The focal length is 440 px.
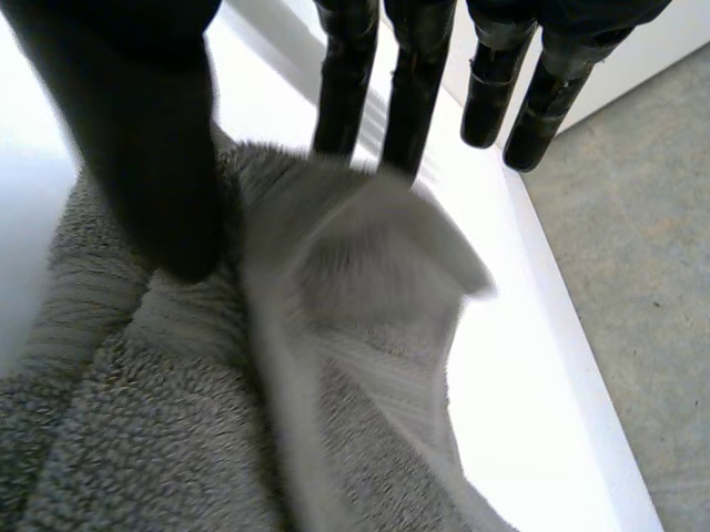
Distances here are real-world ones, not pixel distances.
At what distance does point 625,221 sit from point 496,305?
1.157ft

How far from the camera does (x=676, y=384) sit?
0.538m

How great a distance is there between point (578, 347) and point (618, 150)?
357 mm

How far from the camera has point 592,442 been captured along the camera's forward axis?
46.0 centimetres

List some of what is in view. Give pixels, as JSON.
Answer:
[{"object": "towel", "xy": [345, 255]}]

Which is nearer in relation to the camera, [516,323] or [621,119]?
[516,323]

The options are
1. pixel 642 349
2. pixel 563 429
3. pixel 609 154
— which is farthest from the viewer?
pixel 609 154

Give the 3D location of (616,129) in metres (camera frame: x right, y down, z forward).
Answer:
(0.448, -0.226, 0.732)

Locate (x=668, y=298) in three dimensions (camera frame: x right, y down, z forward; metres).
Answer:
(0.425, 0.049, 0.580)

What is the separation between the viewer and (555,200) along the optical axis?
2.493 feet

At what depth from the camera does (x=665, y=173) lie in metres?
0.646

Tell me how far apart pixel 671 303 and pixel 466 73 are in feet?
1.447

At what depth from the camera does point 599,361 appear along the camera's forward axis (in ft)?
1.989

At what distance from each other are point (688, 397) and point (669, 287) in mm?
144

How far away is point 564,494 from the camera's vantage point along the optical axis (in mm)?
379

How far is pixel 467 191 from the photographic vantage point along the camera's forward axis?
55.6cm

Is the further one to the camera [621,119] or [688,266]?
[621,119]

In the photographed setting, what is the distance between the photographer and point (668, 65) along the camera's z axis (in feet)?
2.282
